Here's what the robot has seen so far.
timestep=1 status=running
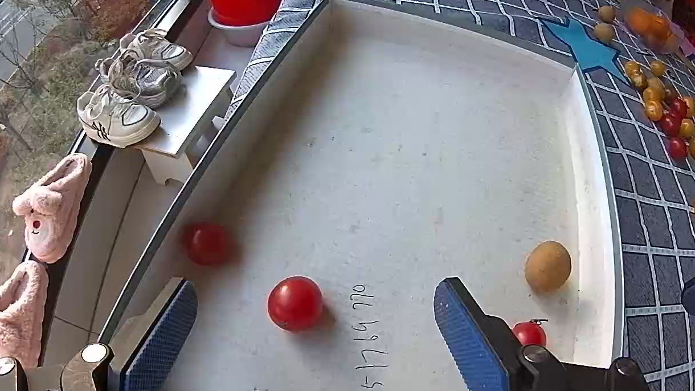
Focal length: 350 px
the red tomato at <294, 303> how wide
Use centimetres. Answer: Roughly 2.3 cm
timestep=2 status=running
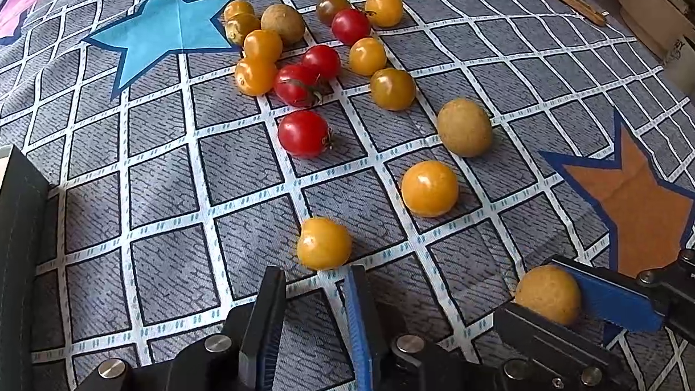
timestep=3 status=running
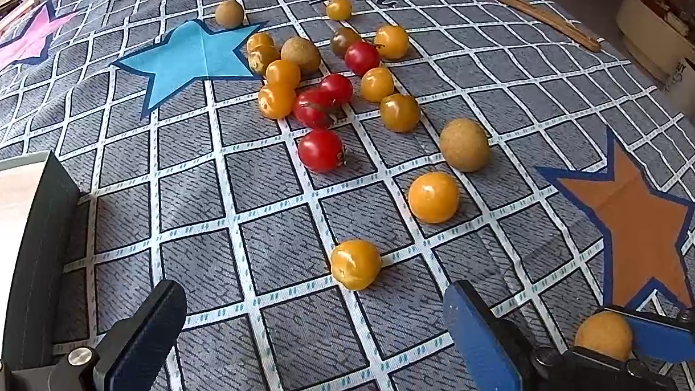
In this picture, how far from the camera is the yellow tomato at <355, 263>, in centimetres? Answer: Roughly 13.3 cm
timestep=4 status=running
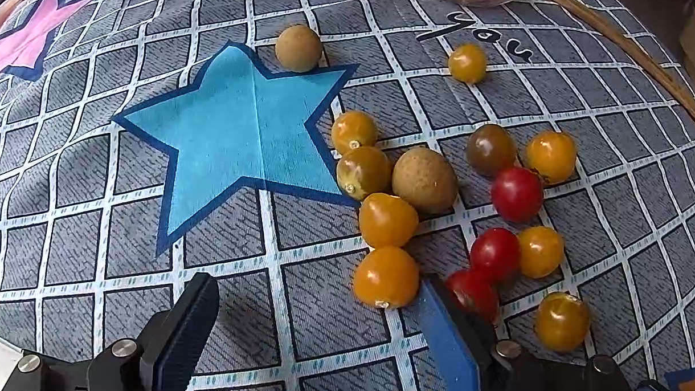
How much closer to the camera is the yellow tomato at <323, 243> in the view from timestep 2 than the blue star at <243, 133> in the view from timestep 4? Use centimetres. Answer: 4.4 cm
